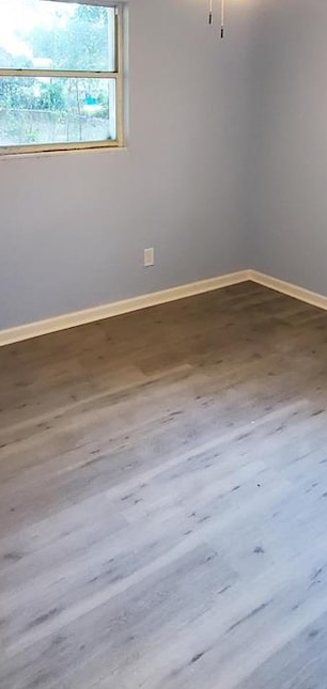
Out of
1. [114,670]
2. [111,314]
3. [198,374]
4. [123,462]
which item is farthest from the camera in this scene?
[111,314]

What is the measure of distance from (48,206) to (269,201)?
1752 millimetres

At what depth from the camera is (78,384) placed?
130 inches

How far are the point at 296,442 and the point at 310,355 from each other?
898mm

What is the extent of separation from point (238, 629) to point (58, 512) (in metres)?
0.80

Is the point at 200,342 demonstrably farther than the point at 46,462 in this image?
Yes

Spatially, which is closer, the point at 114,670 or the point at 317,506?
the point at 114,670

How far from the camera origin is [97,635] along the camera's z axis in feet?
6.53

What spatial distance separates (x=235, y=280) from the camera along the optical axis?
4727 mm

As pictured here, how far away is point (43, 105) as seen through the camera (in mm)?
3330

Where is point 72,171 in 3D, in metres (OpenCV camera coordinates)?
(-0.57, -1.08, 3.55)

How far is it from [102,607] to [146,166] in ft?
8.73

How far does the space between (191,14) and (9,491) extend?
3.05 meters

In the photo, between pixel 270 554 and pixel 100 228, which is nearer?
pixel 270 554

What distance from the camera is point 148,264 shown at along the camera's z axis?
4.17 metres

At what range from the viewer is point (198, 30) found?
12.1 ft

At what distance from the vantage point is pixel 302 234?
4.22 meters

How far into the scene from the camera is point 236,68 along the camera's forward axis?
3.98 m

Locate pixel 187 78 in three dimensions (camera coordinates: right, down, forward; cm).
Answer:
(16, -184, 377)

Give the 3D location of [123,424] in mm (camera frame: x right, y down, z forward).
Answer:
(-184, 341, 2963)

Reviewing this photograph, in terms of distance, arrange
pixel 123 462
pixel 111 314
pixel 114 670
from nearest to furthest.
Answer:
1. pixel 114 670
2. pixel 123 462
3. pixel 111 314

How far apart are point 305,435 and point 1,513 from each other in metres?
1.34

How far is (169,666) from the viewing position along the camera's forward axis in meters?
1.90
